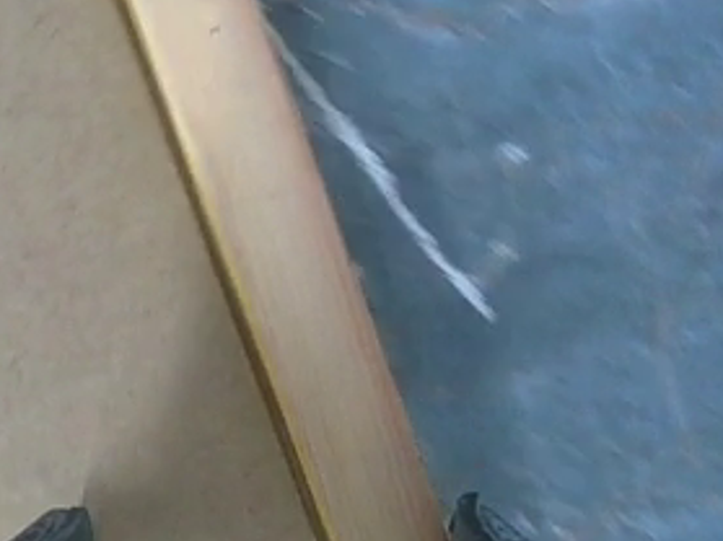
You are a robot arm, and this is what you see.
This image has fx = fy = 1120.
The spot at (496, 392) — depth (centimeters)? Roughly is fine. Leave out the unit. 17
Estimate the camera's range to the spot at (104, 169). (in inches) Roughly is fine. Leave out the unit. 6
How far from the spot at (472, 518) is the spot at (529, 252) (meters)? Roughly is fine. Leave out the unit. 0.05
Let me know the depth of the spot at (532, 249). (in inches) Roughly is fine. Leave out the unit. 7
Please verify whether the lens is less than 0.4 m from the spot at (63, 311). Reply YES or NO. YES
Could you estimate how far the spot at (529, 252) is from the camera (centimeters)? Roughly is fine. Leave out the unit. 17
